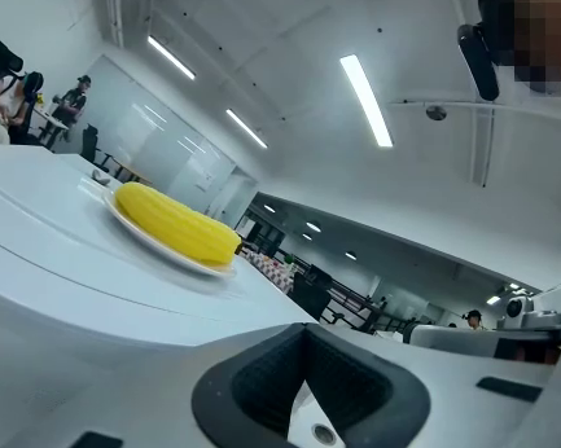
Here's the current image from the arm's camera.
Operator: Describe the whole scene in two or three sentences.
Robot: A yellow ear of corn rests on a plate on a white tabletop, with a dark gripper in the foreground. The view is tilted and shows a large room with white walls and bright strip lights on the ceiling. A few people, chairs and desks can be seen in the background.
Operator: In this picture, how far from the camera is the point at (390, 140)? No need to be exact.
Robot: Roughly 7 ft.
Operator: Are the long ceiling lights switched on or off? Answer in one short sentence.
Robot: The long ceiling lights are switched on.
Operator: Let me know the depth of the point at (288, 66). No need to be exact.
Robot: Around 10 ft.
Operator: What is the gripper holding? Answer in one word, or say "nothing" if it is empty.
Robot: Nothing
